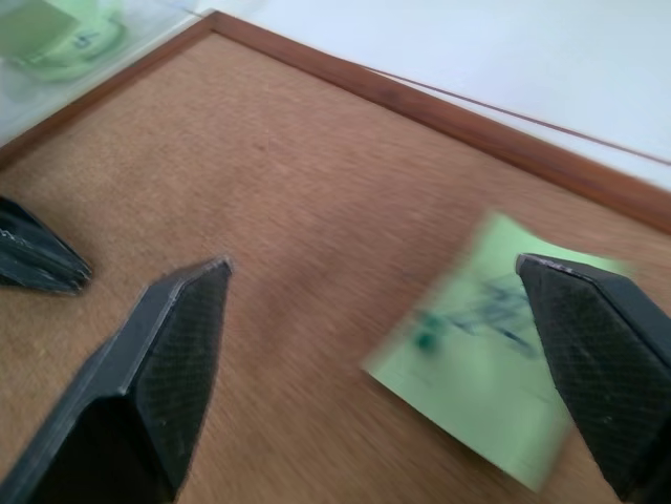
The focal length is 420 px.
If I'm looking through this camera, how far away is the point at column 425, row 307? I'd estimate 14.5 cm.
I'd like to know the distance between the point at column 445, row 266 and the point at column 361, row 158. They're about 6.9 cm apart.
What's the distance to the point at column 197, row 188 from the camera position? Somewhere near 19.7 cm.
